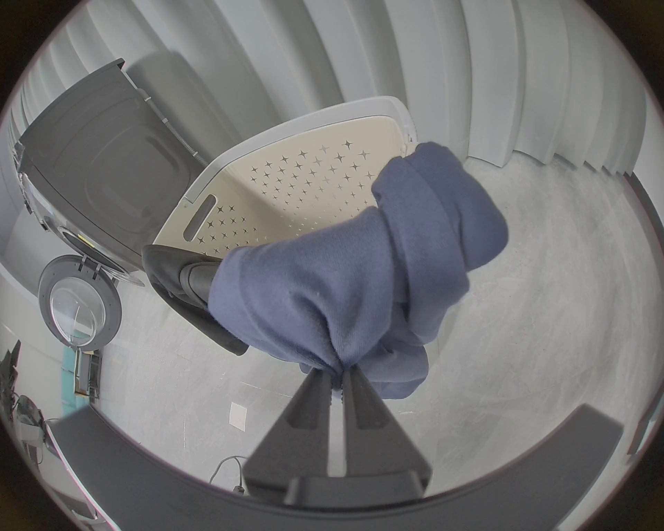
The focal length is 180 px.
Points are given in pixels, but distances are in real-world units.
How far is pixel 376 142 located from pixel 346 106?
0.063 m

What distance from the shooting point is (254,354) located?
1.495 ft

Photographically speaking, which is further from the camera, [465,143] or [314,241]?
[465,143]

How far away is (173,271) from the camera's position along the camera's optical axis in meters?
0.182

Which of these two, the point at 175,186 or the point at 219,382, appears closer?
the point at 175,186

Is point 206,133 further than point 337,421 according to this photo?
Yes

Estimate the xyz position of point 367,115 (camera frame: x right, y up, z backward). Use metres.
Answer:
(0.046, 0.194, -0.188)

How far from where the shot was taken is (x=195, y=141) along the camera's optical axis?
0.439 m

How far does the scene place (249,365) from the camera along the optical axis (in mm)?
445

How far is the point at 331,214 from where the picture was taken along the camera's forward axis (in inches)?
15.56

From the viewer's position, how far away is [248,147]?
10.96 inches

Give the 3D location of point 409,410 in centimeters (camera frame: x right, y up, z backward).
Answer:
(15.3, -28.9, -27.7)

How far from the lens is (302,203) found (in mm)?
383

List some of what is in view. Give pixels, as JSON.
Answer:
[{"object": "navy garment", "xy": [359, 276]}]

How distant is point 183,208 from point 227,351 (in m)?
0.449

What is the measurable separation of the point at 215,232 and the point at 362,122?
1.100 ft

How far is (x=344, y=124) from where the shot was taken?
0.686 ft

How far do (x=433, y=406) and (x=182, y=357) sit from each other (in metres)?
0.875
